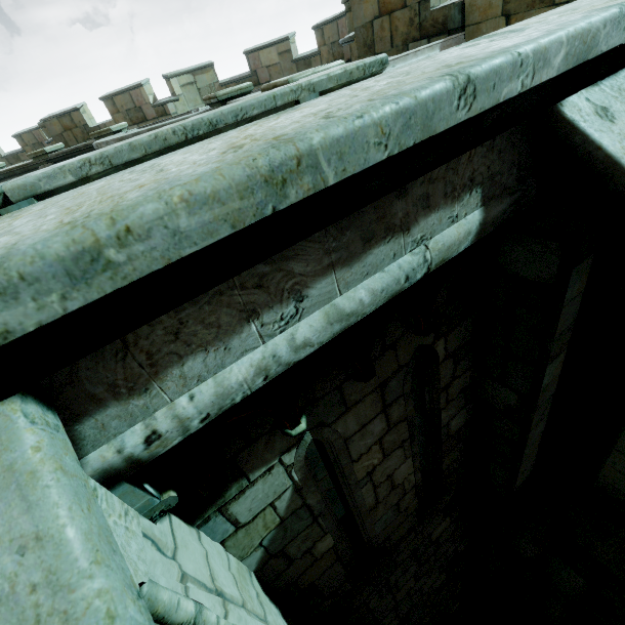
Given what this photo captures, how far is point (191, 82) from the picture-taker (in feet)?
46.4

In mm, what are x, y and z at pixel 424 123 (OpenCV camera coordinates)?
(378, -637, 1099)

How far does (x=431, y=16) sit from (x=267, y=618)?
9300 millimetres

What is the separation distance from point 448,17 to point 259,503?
8.42 m

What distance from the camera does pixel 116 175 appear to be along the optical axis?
4.14 ft

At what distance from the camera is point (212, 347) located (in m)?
1.18

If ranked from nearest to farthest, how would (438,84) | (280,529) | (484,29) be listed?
1. (438,84)
2. (280,529)
3. (484,29)

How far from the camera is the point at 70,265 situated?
2.35 ft

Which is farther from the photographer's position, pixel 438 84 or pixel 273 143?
pixel 438 84

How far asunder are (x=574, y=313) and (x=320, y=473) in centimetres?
411

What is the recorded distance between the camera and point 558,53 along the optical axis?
133cm

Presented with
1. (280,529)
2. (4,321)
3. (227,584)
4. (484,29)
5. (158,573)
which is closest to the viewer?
(4,321)

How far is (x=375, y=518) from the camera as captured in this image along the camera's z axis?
10.5 ft

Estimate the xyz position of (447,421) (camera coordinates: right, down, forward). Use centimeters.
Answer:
(130, 105, 319)

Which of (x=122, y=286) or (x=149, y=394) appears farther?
(x=149, y=394)

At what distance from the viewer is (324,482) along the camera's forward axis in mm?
5054

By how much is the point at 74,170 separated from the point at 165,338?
3.13 m

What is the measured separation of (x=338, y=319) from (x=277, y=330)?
281 millimetres

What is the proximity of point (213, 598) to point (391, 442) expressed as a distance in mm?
1672

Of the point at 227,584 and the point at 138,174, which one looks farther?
the point at 227,584

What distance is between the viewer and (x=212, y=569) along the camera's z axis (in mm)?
1711

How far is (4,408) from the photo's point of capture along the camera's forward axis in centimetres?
80

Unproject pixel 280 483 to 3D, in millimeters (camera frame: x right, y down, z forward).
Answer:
(-206, 1090, 2112)
